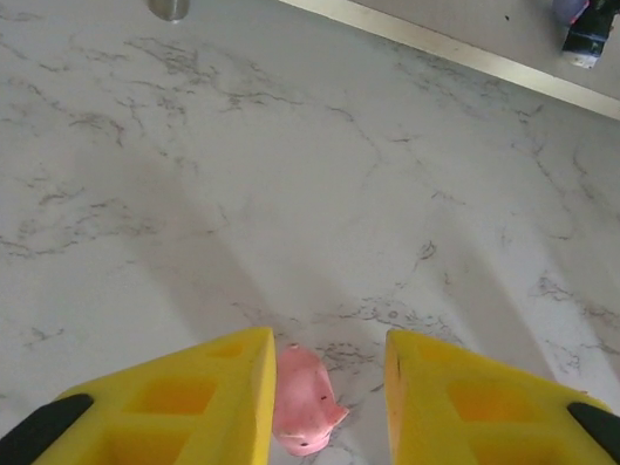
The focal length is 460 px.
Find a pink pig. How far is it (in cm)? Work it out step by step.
Location: (307, 403)
Endpoints: (308, 455), (314, 352)
Span in pixels = sqrt((314 - 308)^2 + (455 - 352)^2) = 103 px
Actual span ≈ 4.5 cm
Distance from the camera = focal length * actual span / span in pixels = 460 * 4.5 / 103 = 20.1 cm
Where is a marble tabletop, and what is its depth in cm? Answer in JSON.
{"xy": [249, 165], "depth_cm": 24.8}
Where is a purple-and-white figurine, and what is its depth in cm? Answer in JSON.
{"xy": [587, 4], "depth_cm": 24.1}
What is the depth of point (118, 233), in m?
0.215
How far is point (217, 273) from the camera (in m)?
0.225
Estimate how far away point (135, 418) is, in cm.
5.9
